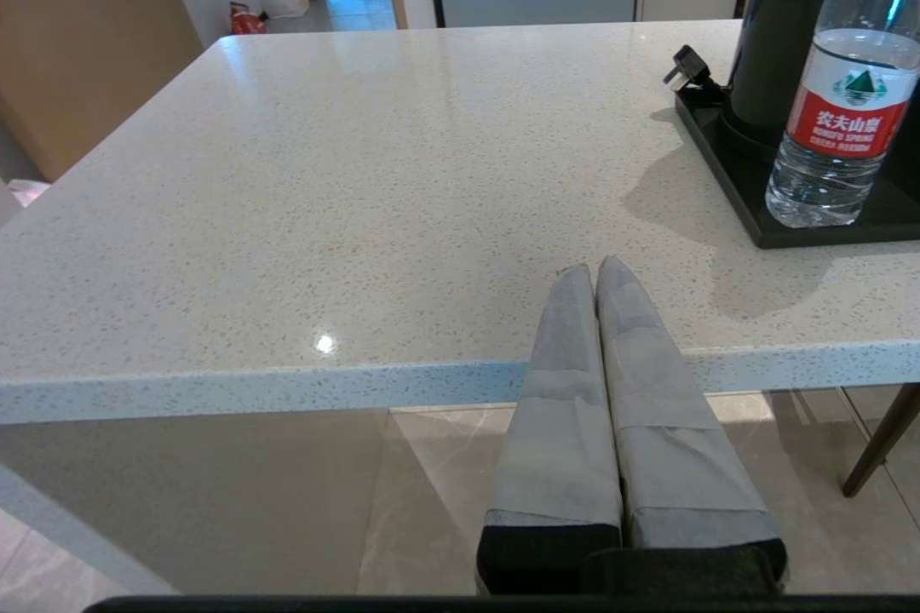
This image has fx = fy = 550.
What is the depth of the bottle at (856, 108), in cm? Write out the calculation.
Physical span ≈ 6.3 cm
Endpoints: (800, 84), (901, 127)
Apparent span = √((901 − 800)² + (127 − 84)²) = 110 px
Depth = focal length × physical span / apparent span = 550 × 6.3 / 110 = 31.5 cm
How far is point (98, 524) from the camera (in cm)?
40.6
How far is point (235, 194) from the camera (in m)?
0.41
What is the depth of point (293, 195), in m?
0.41
